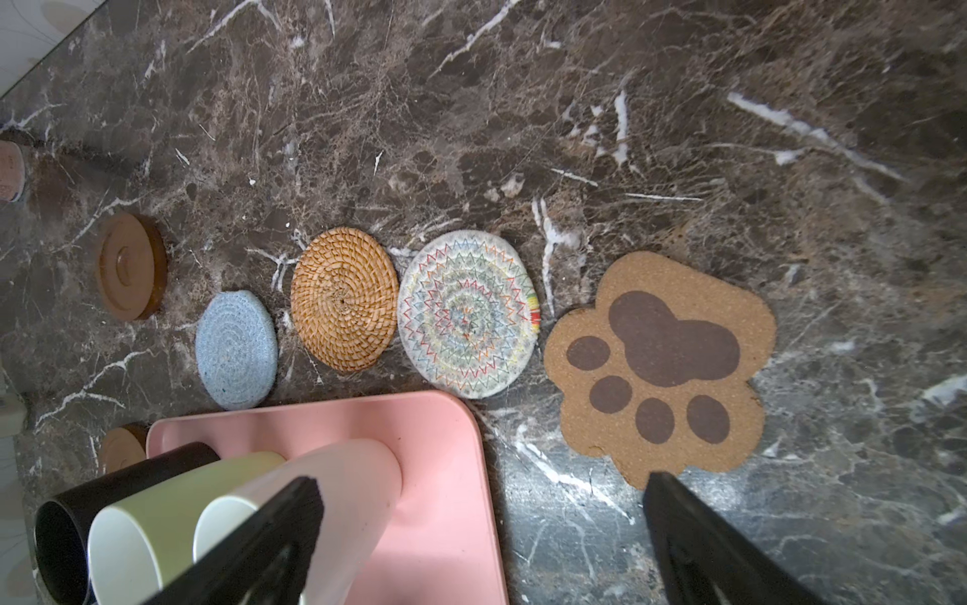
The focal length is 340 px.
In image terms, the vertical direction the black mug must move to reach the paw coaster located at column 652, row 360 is up.
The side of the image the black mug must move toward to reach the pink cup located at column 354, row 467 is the right.
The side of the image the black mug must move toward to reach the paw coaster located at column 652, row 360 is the right.
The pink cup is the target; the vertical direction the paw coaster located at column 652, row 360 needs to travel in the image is down.
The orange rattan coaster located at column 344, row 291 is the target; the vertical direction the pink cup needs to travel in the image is up.
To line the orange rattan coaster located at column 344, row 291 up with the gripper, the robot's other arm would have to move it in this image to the right.
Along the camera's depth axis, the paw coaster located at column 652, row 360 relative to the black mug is closer.
